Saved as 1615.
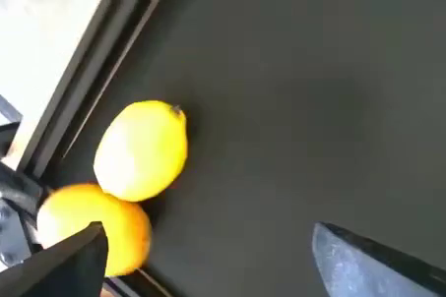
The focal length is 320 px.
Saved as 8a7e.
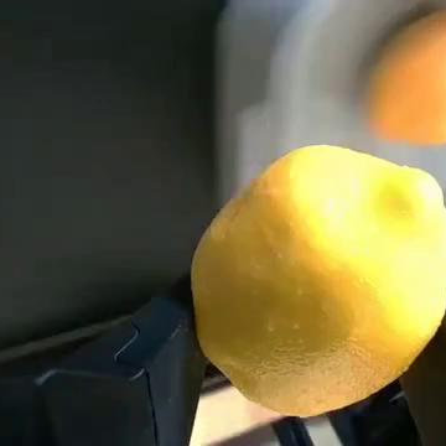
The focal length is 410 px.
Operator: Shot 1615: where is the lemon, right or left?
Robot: left
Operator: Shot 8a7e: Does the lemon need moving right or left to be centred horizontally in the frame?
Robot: left
